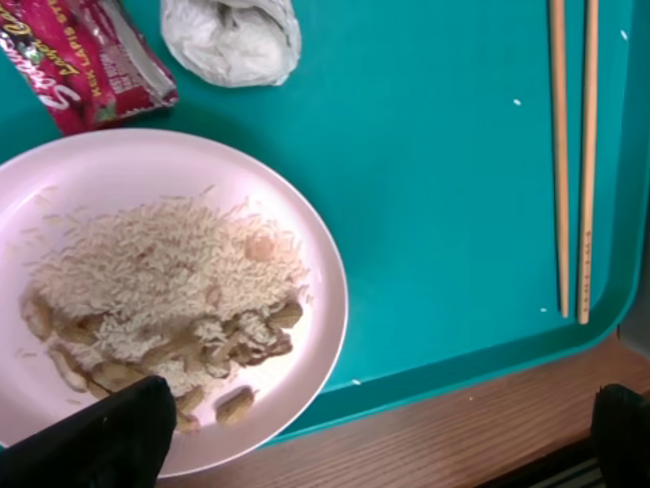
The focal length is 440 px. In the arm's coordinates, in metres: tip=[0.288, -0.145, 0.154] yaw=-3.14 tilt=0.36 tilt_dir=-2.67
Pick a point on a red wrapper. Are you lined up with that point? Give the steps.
Red wrapper: pixel (72, 54)
Going straight down, the gripper lands at: (291, 229)
Error right in the image: about -0.086 m
Error up in the image: about 0.081 m
Image right, in the arm's axes = (cos(yaw), sin(yaw)) = (cos(-3.14), sin(-3.14)) = (-1.000, -0.002)
Image up, in the arm's axes = (-sin(yaw), cos(yaw)) = (0.002, -1.000)
Move = error right * image right + error up * image up = -0.086 * (-1.000, -0.002) + 0.081 * (0.002, -1.000) = (0.086, -0.081) m
Goal = tip + move = (0.288, -0.145) + (0.086, -0.081) = (0.374, -0.226) m
Distance to move = sqrt(0.086^2 + (-0.081)^2) = 0.118 m
Lined up (within 0.02 m)? 0.118 >= 0.02, so no
